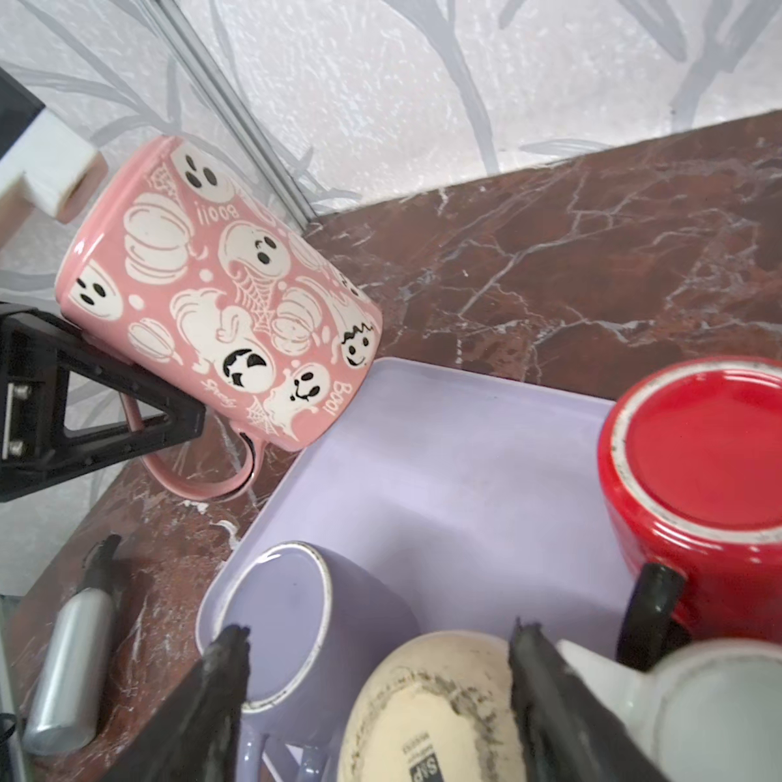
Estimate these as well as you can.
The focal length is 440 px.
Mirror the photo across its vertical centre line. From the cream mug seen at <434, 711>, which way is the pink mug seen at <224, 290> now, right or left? Right
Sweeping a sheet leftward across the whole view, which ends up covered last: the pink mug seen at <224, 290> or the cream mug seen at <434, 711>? The pink mug
